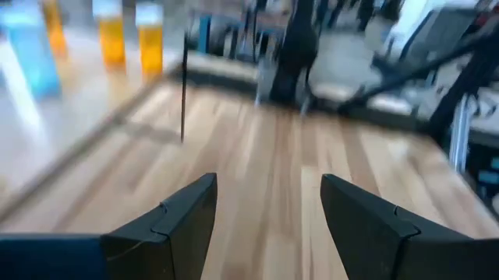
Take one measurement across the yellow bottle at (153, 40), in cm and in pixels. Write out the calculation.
Actual size: about 2.4 cm
Edges: (139, 40), (162, 40)
Size in pixels = 162 - 139 = 23 px
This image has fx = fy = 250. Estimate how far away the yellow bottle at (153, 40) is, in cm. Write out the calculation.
Distance = focal length * actual size / size in pixels = 250 * 2.4 / 23 = 26.1 cm
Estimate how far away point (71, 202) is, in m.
0.300
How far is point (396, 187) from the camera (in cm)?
42.1
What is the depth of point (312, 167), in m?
0.428
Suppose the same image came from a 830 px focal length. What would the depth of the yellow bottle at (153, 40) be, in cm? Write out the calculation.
Distance = focal length * actual size / size in pixels = 830 * 2.4 / 23 = 86.6 cm
